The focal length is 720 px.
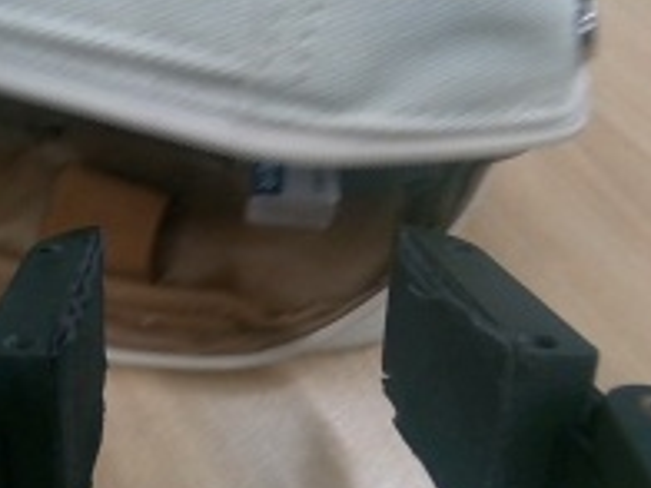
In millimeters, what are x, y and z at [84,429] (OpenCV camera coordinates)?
(-27, 21, 79)

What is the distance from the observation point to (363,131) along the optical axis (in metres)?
0.10

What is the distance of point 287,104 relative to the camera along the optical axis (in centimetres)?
9.9

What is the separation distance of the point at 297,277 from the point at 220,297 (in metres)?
0.02

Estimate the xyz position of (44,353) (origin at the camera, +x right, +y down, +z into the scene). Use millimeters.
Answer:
(-27, 11, 67)

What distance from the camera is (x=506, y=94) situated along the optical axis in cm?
10.3

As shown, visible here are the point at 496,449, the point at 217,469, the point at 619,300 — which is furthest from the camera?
the point at 619,300

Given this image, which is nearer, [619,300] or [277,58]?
[277,58]

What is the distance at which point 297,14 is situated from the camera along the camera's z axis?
9.4 cm

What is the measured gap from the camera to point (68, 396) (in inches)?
2.80

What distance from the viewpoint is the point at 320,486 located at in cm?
14.4

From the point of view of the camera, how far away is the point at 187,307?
0.15m

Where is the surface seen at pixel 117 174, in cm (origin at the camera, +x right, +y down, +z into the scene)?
(-4.6, -1.6, 15.7)

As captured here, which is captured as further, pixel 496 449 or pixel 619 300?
pixel 619 300

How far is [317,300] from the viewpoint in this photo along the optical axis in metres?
0.16

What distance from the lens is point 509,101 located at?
104 millimetres

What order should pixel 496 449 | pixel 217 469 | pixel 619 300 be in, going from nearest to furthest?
pixel 496 449
pixel 217 469
pixel 619 300

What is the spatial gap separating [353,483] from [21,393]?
9.1 centimetres

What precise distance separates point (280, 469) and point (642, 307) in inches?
3.36

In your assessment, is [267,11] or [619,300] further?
[619,300]

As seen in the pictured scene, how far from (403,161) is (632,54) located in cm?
12.4

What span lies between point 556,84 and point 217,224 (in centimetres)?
7.8

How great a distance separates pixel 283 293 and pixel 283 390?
0.02 meters
